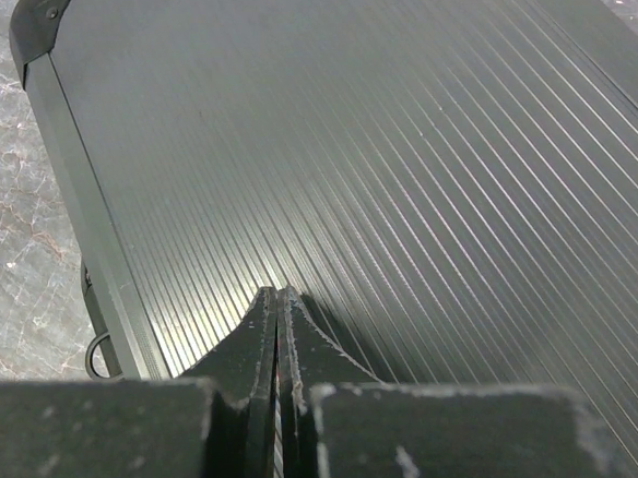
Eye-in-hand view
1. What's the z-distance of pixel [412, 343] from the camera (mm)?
140
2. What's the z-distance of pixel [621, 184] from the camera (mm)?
142
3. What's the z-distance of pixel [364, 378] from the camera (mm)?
82
